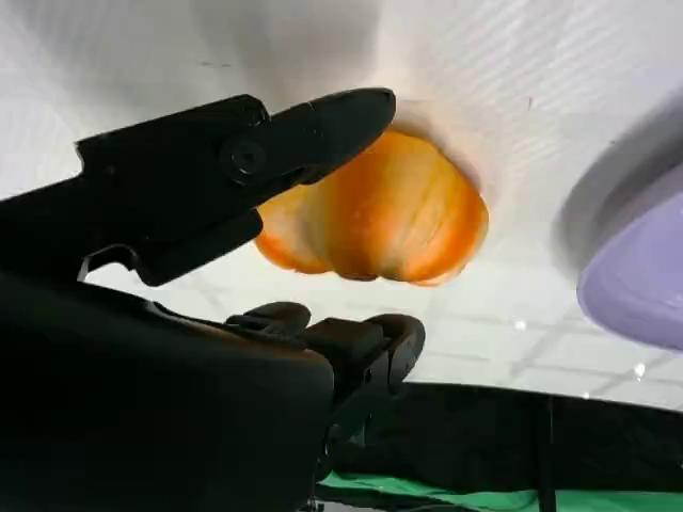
Work out how far the point at (660,141) is from the camera's viewpoint. Use cm. Round it. 15 cm
How much more distant than the point at (314,49) is the point at (481,198) in cm? Round it. 4 cm
How far would I have to move to get from the point at (662,82) to the point at (61,80) in a straight line in cm? Round it. 22 cm
I need to know: is the point at (600,317) over 50 cm from the camera? no
